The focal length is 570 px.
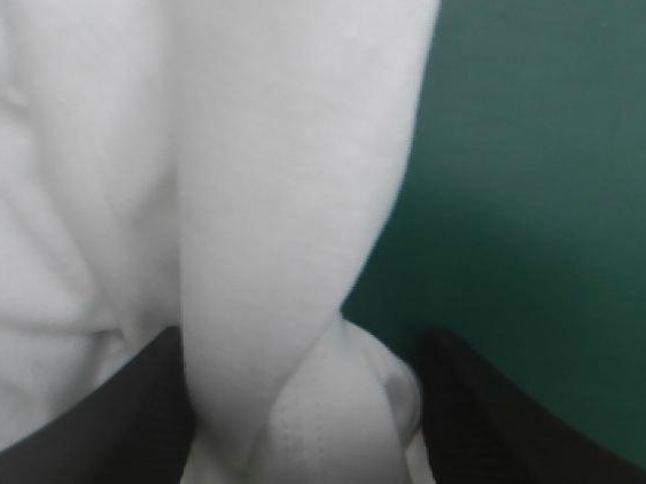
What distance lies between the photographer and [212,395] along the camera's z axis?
11.1 cm

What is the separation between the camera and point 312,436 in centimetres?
11.0

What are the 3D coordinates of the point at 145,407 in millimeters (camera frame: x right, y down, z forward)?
(-27, 26, 88)

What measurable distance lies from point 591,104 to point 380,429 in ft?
0.239

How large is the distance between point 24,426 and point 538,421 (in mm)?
107

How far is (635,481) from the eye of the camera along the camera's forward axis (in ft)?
0.233

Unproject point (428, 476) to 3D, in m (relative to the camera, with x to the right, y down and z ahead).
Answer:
(0.023, 0.052, 0.129)

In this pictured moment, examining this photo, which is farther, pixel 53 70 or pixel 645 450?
pixel 645 450

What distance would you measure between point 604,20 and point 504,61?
18 mm

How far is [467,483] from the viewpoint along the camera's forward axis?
0.319 feet

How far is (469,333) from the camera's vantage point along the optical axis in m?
0.120

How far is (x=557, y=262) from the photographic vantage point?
0.114 m

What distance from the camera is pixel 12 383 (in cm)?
12.3

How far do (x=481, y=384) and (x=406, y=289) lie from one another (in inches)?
1.04

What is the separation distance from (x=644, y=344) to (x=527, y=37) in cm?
6.6

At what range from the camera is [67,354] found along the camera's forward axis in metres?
0.124

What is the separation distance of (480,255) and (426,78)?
36 millimetres

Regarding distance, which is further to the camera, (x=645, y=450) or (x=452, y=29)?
(x=645, y=450)

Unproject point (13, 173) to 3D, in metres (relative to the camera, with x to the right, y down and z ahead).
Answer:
(-0.060, -0.013, 0.109)

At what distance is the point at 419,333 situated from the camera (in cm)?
12.0

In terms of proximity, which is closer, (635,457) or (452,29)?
(452,29)
